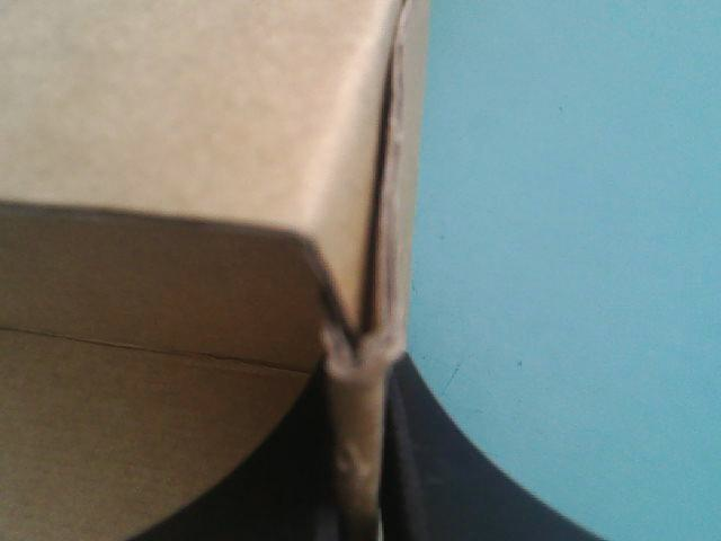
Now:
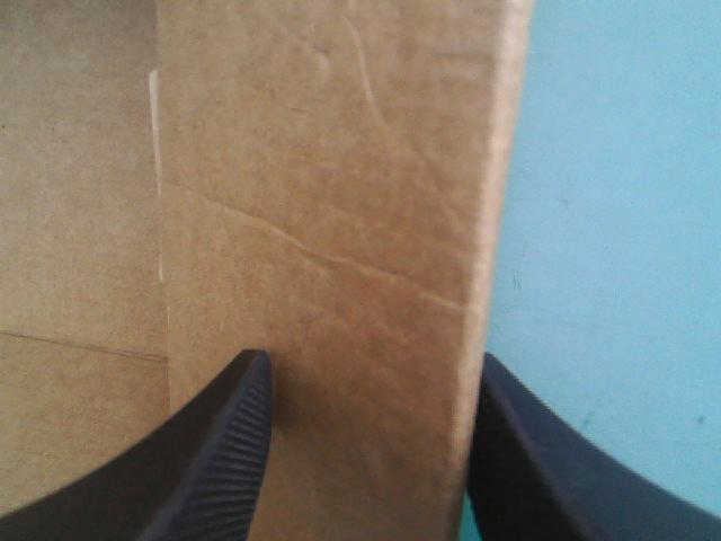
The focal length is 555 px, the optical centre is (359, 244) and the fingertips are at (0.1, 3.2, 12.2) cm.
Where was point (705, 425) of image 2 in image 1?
[522, 367]
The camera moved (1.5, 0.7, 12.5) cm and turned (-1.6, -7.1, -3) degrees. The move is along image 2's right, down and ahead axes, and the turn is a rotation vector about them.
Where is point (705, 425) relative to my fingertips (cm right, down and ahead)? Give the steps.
In image 1: (522, 367)
Lens distortion: small
Without the rotation = (522, 367) rotated by (1.6, 7.1, 3) degrees = (592, 366)
Disparity in x = 592 − 705 = -113 px
Pixels from centre = 592 − 359 = 233 px
Depth = (focal length × move right − pixels from centre × move ahead) / disparity = (555 × 1.5 − 233 × 12.5) / (-113) = (832.5 − 2912.5) / (-113) = -2080 / (-113) = 18.4 cm
Right of the camera = (x − centre x) × depth / focal length = (705 − 359) × 18.4 / 555 = 11.5 cm
Down from the camera = (y − centre y) × depth / focal length = (425 − 244) × 18.4 / 555 = 6.0 cm
From the fingertips = (right, down, depth) − fingertips = (11.5, 6.0, 18.4) − (0.1, 3.2, 12.2) = (11.4, 2.8, 6.2) cm
Between the fingers? no
